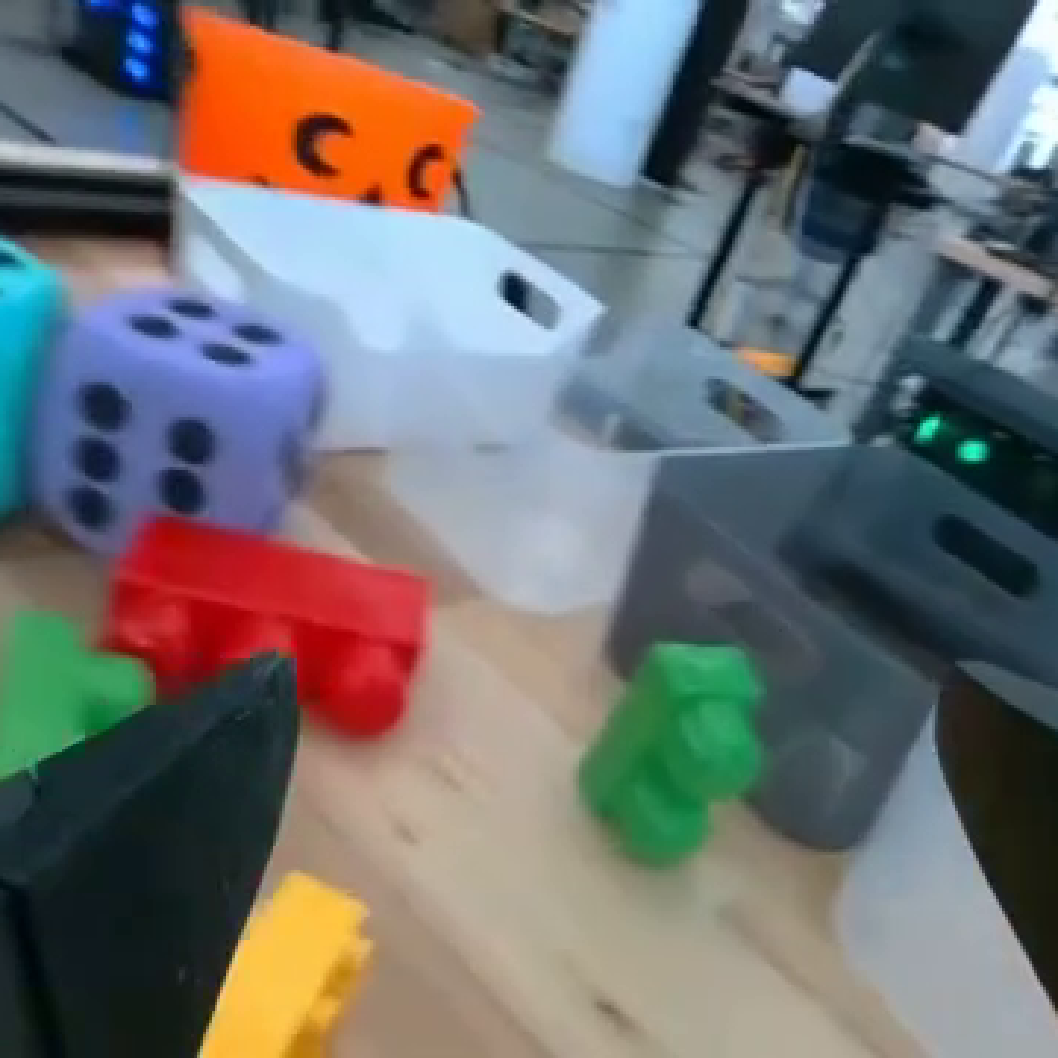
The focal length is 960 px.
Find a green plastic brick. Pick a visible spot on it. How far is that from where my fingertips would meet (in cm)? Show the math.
Where the fingertips would meet: at (624, 694), depth: about 10.9 cm
Green plastic brick: at (671, 759), depth: about 27.7 cm
Ahead = object depth - fingertip depth = 27.7 - 10.9 = 16.8 cm
Right of the fingertips: about 3.0 cm
Down from the fingertips: about 4.7 cm
Straight-line distance = sqrt(ahead^2 + right^2 + down^2) = sqrt(16.8^2 + 3.0^2 + 4.7^2) = 17.7 cm
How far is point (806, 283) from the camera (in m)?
3.783
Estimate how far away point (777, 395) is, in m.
0.501
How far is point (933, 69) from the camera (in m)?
2.913
